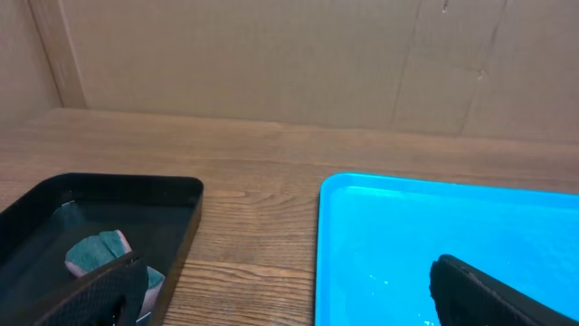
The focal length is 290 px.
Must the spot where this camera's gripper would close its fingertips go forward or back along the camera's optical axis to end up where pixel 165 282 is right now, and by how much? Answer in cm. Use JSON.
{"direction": "forward", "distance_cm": 14.2}

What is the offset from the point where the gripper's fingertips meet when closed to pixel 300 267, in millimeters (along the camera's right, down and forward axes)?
(11, 72, 204)

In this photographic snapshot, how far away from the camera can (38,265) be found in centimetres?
28.3

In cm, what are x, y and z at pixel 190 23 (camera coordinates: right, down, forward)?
(-18.4, -25.7, 53.6)

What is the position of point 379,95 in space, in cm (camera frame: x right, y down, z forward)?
(17.4, -13.5, 57.5)

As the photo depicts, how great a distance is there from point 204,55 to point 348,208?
0.404 metres

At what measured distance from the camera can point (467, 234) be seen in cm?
34.9

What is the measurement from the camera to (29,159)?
453 mm

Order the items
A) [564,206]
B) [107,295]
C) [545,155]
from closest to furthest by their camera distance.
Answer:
[107,295], [564,206], [545,155]

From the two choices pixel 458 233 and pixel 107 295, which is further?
pixel 458 233

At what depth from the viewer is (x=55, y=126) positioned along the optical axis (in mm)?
558

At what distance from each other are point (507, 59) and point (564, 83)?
0.122m

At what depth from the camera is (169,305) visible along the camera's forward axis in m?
0.256

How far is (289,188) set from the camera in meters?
0.416

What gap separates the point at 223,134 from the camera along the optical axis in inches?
22.00

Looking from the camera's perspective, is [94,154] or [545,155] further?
[545,155]

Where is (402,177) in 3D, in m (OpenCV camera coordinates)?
(0.173, 0.020, 0.456)

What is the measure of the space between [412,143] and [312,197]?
0.886 ft

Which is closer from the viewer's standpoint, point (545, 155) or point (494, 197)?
point (494, 197)

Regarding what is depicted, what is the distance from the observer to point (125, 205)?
363 millimetres

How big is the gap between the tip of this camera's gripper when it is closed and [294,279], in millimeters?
208

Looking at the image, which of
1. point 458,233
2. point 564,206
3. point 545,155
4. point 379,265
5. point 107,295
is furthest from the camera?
point 545,155

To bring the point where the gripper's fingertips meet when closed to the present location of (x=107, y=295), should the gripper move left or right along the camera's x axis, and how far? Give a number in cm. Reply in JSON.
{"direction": "left", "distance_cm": 4.6}

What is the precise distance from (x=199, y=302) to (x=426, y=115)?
530mm

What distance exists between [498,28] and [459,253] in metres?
0.415

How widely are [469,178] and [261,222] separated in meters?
0.338

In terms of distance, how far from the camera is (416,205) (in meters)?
0.392
